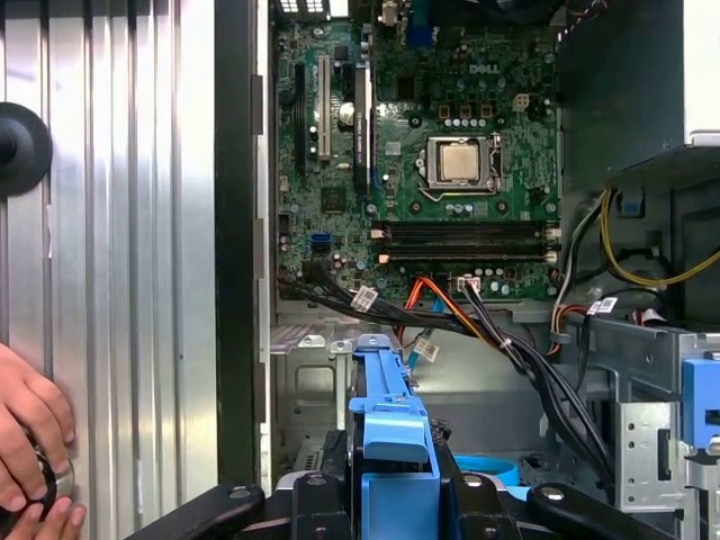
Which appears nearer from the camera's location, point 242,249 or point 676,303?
point 242,249

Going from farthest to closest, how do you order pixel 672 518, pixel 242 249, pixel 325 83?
pixel 325 83 > pixel 672 518 > pixel 242 249

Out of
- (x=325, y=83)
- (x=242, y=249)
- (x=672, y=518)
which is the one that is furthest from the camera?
(x=325, y=83)

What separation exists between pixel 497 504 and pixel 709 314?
0.362m

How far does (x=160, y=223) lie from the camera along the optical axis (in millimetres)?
401

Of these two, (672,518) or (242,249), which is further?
(672,518)

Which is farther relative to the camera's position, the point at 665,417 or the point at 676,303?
the point at 676,303

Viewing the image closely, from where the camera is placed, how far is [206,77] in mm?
400

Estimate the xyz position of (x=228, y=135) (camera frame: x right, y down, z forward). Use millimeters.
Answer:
(-67, -72, 228)

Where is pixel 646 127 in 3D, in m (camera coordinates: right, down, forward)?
(0.182, -0.094, 0.279)

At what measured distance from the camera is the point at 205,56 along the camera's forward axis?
0.400 metres

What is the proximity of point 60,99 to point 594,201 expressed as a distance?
0.492m

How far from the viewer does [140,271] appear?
1.315ft

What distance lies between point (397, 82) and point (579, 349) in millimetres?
263

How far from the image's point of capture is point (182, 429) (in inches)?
15.78

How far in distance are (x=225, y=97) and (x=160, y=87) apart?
219 mm

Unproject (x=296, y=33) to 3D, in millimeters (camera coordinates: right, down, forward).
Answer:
(-55, -210, 384)

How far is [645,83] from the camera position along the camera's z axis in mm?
280

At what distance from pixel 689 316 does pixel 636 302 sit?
0.151 feet

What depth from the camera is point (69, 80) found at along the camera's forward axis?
0.400 m

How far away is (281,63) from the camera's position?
1.260ft

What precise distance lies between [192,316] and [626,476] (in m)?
0.344

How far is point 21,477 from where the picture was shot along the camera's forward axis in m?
0.353
